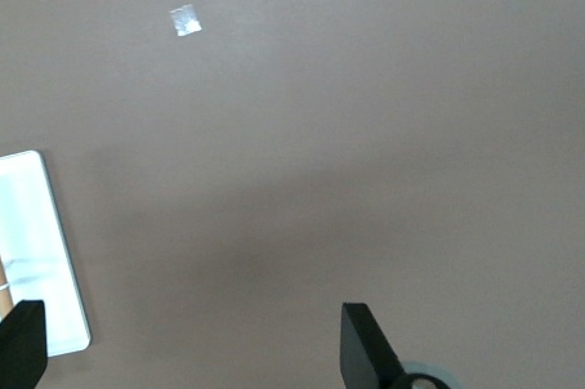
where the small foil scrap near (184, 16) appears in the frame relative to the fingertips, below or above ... above
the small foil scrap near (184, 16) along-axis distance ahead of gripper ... 40.1 cm
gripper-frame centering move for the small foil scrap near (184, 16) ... left: 3.7 cm / up: 14.7 cm
